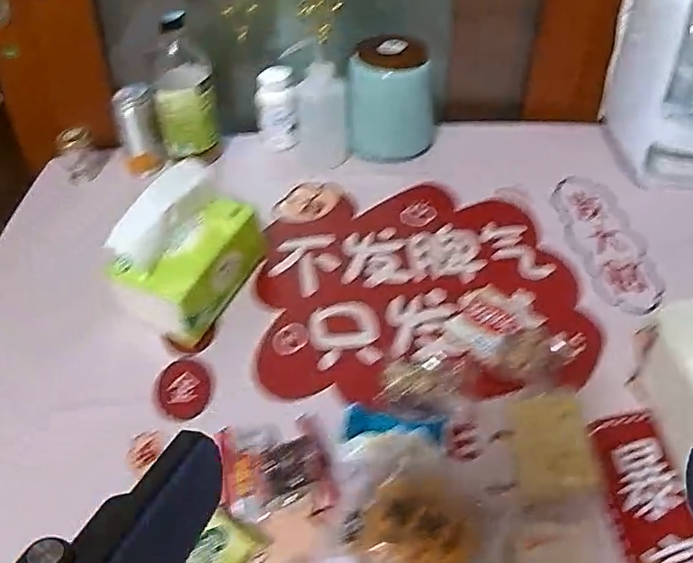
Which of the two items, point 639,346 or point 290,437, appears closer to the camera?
point 290,437

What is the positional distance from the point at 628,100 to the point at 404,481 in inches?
21.61

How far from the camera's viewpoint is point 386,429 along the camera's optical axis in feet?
1.330

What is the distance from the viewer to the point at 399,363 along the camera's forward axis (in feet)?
1.427

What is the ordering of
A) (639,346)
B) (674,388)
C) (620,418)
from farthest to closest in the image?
(639,346)
(620,418)
(674,388)

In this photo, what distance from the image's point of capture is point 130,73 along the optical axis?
68.8cm

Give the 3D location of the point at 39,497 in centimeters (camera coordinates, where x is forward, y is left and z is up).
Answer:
(38.8, 26.6, -17.6)

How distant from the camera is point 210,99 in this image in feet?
2.094

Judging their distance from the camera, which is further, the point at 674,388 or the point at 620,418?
the point at 620,418

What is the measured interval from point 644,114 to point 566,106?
0.617 ft

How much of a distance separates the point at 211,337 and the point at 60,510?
0.691ft

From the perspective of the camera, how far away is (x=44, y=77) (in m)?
0.663

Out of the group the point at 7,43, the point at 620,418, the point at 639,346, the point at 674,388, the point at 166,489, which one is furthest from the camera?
the point at 7,43

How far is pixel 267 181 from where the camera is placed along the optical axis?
66.1cm

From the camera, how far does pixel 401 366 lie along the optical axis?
1.418ft

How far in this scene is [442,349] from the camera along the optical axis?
1.568ft

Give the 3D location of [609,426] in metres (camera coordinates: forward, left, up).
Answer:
(0.411, -0.215, -0.123)

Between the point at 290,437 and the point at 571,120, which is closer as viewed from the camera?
the point at 290,437

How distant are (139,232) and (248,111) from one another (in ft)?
1.167

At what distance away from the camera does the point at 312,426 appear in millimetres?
432

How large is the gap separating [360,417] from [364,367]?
0.058 metres

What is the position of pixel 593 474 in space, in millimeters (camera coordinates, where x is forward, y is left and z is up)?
(360, -177, -144)

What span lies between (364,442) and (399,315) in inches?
5.62
